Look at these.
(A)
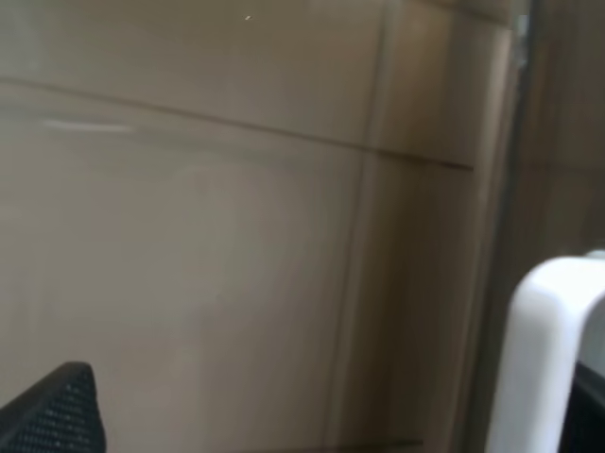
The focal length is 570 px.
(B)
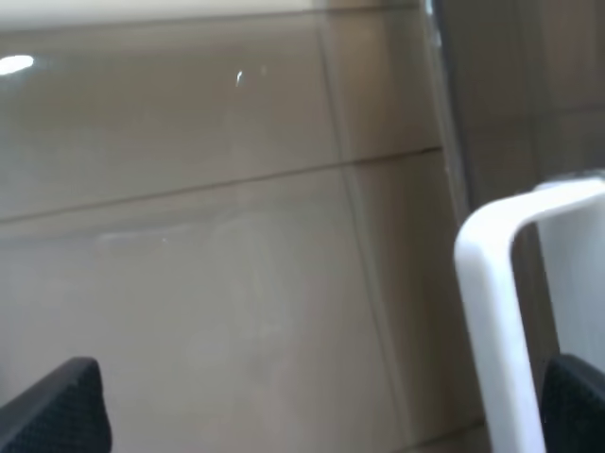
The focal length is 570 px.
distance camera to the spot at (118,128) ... 0.23 m
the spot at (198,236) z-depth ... 0.24 m
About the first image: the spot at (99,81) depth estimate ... 0.20 m
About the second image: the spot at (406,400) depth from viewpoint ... 0.28 m
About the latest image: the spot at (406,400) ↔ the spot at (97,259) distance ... 0.16 m
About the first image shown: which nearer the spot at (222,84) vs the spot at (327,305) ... The spot at (222,84)
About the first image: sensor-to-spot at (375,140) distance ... 0.25 m
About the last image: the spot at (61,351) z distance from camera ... 0.22 m
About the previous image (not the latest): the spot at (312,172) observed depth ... 0.24 m
